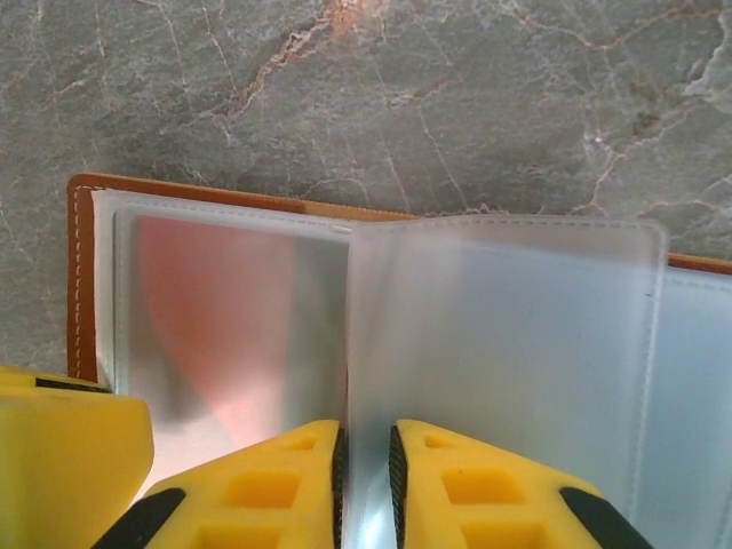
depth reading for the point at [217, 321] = 9.4 cm
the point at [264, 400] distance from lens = 9.5 cm
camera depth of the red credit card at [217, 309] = 9.4 cm
